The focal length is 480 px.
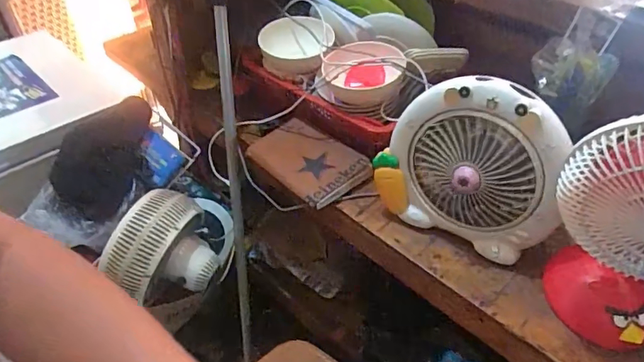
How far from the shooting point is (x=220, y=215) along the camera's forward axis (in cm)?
114.5

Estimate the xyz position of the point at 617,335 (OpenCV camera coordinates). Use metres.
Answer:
(0.376, 0.197, 0.614)

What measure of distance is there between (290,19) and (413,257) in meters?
0.528

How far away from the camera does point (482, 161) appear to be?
26.66 inches

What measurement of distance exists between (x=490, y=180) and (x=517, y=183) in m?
0.039

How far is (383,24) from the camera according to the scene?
905 mm

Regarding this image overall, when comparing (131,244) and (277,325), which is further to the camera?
(277,325)

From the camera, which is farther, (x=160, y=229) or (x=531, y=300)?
(x=160, y=229)

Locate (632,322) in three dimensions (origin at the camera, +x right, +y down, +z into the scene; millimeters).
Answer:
(390, 178, 606)

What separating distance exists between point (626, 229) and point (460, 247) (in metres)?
0.264

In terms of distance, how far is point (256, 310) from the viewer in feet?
4.068

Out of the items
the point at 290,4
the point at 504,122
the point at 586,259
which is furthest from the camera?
the point at 290,4

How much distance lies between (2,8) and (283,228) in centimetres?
128.5

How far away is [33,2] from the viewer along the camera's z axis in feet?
5.511

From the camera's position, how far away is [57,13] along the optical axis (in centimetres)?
176.2

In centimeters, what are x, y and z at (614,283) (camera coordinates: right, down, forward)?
(39.3, 13.8, 64.7)

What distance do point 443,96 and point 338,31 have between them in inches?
15.34

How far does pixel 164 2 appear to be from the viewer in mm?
899

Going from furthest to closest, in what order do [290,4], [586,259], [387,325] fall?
[387,325]
[290,4]
[586,259]

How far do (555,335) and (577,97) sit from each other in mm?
342

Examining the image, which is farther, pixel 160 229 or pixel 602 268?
pixel 160 229

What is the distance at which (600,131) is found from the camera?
0.487 m

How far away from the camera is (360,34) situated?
0.938m
